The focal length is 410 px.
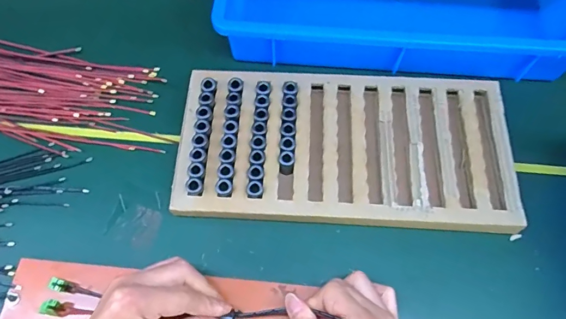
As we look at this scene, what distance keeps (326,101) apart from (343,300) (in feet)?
0.73

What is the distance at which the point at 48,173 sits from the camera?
454mm

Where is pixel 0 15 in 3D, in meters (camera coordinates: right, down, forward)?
(-0.399, -0.203, 0.582)

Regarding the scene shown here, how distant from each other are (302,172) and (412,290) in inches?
6.49

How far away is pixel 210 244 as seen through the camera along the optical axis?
42.3 centimetres

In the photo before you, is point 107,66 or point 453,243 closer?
point 453,243

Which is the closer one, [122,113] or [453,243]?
[453,243]

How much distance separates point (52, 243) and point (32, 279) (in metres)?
0.04

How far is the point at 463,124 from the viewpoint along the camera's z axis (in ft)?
1.50

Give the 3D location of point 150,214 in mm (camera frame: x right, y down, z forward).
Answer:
(-141, 58, 439)

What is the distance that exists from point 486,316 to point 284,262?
0.21 m

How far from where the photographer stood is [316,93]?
1.571ft

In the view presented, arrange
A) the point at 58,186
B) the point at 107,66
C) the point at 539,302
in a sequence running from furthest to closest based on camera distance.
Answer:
the point at 107,66
the point at 58,186
the point at 539,302

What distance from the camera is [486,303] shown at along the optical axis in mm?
410

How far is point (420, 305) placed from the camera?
0.42 meters

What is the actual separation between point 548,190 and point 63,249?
0.51 metres

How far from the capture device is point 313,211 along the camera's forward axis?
418 mm

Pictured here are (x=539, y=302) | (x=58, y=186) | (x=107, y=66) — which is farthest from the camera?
(x=107, y=66)

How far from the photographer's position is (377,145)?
1.516ft

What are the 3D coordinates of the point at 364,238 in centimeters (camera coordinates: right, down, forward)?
(8.4, 8.2, 42.5)

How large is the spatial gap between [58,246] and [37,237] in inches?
0.98

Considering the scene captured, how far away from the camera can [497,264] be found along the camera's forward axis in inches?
16.42
